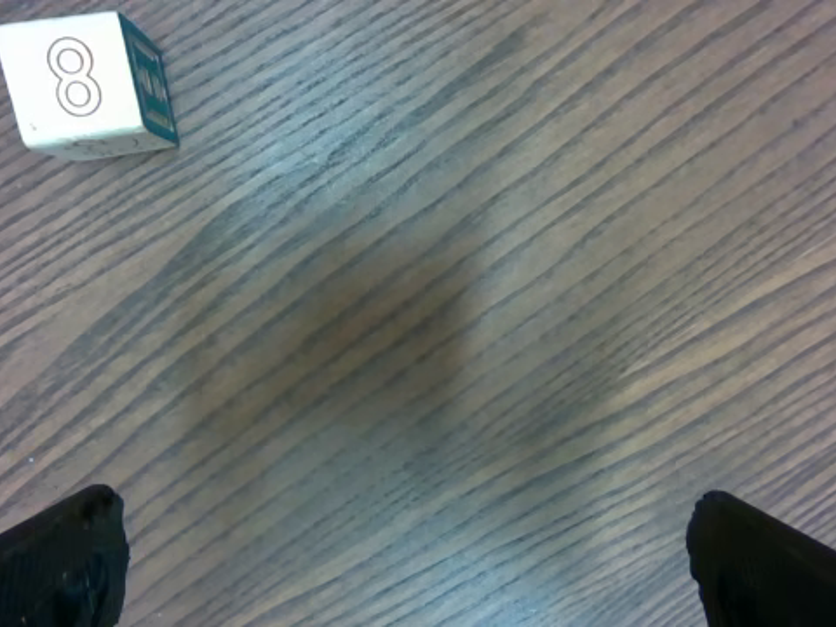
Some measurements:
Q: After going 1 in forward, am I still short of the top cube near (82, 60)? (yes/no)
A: yes
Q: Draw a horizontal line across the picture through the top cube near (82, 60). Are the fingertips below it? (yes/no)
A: yes
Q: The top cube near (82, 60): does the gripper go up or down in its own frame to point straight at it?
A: up
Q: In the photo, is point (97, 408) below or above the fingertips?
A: above
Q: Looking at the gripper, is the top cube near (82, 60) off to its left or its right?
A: left
